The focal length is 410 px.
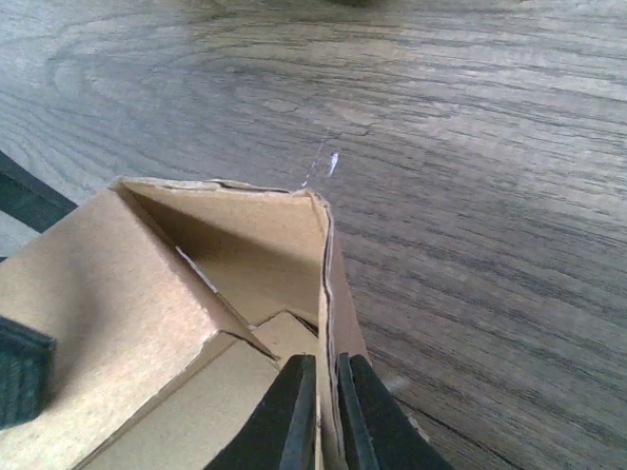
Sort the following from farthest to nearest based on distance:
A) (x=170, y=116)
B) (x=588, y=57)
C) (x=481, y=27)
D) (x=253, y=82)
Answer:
(x=170, y=116)
(x=253, y=82)
(x=481, y=27)
(x=588, y=57)

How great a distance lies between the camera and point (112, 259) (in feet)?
0.304

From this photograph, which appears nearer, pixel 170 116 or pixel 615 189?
pixel 615 189

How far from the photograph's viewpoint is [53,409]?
8.0 centimetres

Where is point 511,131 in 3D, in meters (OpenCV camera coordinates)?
(0.082, -0.043, 0.167)

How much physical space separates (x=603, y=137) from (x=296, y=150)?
0.433 feet

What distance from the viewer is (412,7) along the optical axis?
0.206 m

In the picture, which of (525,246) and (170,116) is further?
(170,116)

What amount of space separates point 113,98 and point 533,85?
0.266 metres

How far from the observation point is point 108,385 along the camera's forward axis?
3.12 inches

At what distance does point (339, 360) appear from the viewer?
0.085 metres

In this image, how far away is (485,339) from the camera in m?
0.150

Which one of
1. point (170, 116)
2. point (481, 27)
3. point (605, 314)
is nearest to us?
point (605, 314)

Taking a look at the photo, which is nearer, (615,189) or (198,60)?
(615,189)

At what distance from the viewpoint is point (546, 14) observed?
0.575ft

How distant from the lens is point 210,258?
12.1 cm

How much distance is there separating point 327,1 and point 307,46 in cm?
3.0

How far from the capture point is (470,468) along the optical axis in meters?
0.141

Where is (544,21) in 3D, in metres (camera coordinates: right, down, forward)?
(0.100, -0.093, 0.175)

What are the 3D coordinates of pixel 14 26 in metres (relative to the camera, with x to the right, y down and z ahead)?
(-0.286, -0.199, 0.392)

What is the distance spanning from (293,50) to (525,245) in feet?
0.532

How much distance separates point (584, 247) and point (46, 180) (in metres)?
0.328
